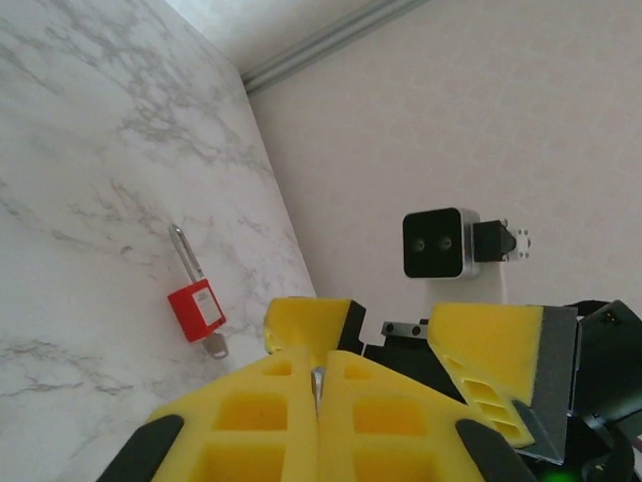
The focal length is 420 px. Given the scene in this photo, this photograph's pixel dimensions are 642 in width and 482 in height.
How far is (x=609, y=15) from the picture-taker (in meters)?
0.659

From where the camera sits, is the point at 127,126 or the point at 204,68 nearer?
the point at 127,126

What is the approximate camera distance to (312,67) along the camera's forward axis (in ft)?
2.640

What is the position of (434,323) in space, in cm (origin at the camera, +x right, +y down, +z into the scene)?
(3.9, 2.8, 14.3)

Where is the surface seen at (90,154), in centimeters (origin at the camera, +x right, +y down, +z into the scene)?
(-18.6, -7.0, 33.2)

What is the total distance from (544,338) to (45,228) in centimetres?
28.7

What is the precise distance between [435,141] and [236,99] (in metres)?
0.351

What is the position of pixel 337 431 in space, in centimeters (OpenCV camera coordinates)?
(0.2, 2.8, 6.2)

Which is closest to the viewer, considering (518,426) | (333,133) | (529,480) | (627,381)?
(529,480)

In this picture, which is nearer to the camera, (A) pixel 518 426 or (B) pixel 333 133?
(A) pixel 518 426

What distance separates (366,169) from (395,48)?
0.226 meters

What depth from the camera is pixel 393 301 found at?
2.391 feet

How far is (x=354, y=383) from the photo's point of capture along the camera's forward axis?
0.248ft

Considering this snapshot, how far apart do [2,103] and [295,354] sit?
301 millimetres

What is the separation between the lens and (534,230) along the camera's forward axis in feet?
2.208

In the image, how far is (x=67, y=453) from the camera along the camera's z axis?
225 mm

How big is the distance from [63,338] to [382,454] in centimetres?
25.4

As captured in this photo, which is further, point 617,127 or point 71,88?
point 617,127

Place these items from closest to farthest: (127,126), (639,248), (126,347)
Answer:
(126,347), (127,126), (639,248)

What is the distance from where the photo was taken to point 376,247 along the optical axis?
2.442 ft

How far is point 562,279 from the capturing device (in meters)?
0.657

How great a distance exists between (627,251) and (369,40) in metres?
0.558

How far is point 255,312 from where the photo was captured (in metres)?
0.490
